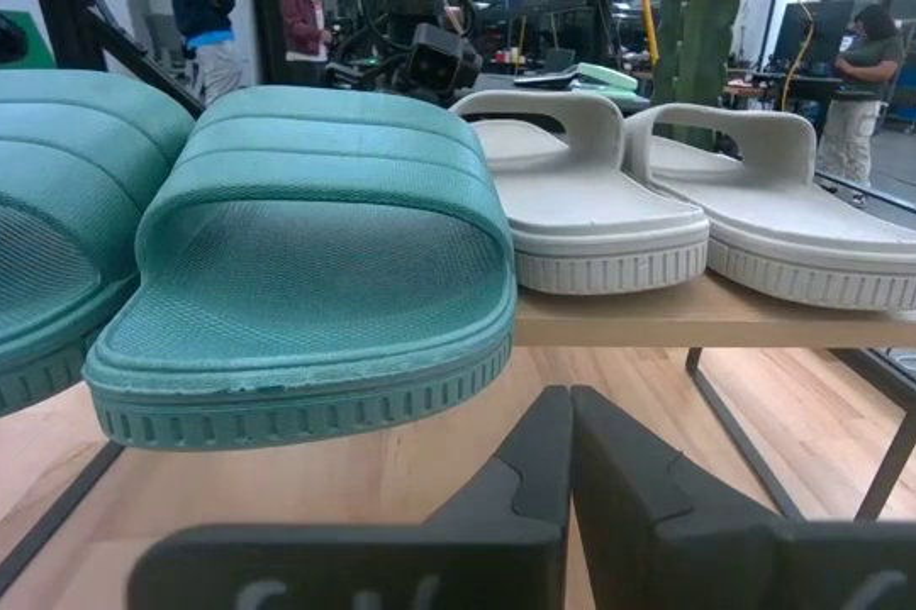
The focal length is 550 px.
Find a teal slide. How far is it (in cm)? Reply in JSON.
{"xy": [311, 327], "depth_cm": 13.0}
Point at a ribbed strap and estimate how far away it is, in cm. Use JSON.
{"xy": [774, 138], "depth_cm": 29.6}
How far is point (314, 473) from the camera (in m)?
0.310
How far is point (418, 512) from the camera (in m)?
0.291
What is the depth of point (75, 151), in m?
0.149
